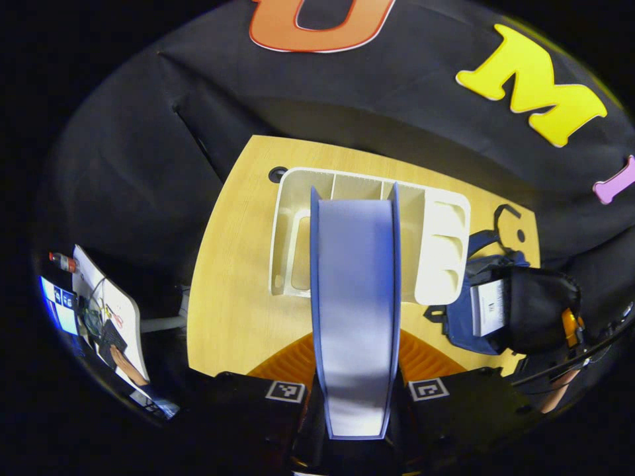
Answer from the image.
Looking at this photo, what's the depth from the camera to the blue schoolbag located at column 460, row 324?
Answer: Approximately 41.5 centimeters.
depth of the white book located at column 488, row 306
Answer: Approximately 40.3 centimeters.
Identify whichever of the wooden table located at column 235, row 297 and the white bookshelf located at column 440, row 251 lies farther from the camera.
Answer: The wooden table.
